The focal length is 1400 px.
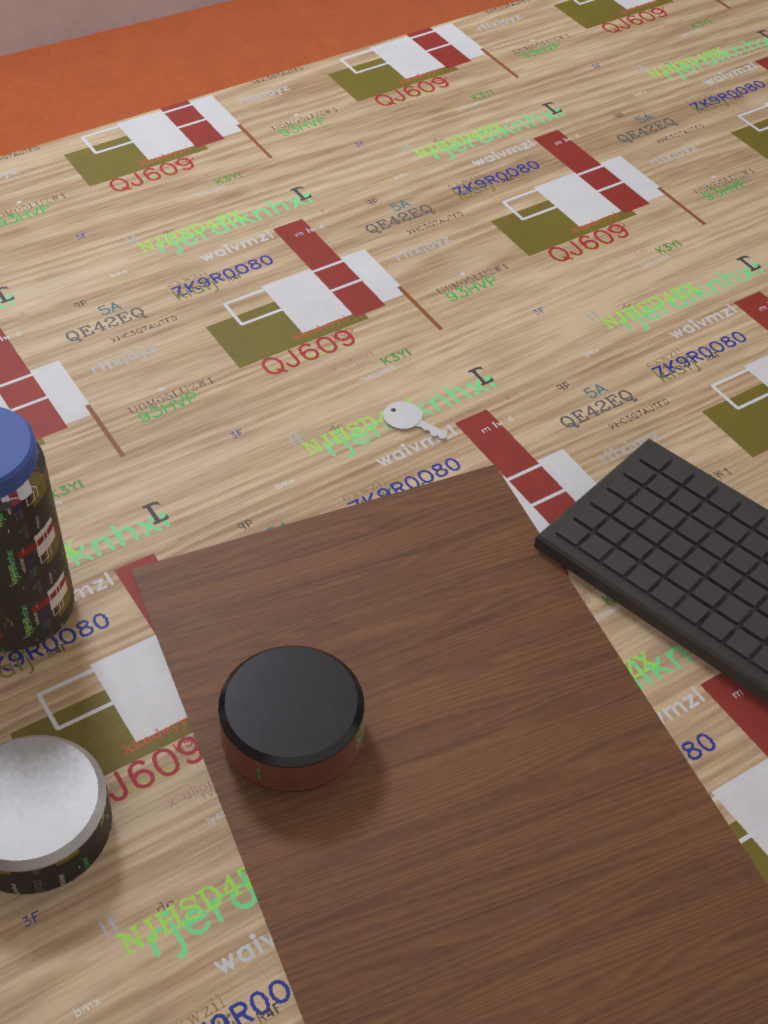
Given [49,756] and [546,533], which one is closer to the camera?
[49,756]

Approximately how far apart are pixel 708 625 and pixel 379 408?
0.296 m

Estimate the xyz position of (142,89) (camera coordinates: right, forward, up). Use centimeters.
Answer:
(-49.7, 287.1, 86.9)

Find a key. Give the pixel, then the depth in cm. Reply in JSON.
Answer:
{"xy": [409, 419], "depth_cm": 101.7}

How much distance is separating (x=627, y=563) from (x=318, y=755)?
25.3 centimetres

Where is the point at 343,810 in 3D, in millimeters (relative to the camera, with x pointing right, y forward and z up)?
(-23, 801, -171)

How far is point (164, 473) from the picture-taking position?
97.8cm

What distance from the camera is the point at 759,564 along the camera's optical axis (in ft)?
3.005

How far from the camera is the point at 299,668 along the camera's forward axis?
2.704 ft

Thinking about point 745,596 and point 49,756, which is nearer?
point 49,756

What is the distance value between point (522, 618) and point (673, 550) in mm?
112

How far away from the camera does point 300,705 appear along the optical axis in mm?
807

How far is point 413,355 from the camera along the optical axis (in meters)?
1.068

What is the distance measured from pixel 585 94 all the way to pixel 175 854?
2.818ft

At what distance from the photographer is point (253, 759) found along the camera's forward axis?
787mm

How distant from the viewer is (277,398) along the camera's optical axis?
103.2 cm

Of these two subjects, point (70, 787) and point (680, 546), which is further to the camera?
point (680, 546)

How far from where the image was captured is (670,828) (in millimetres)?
799
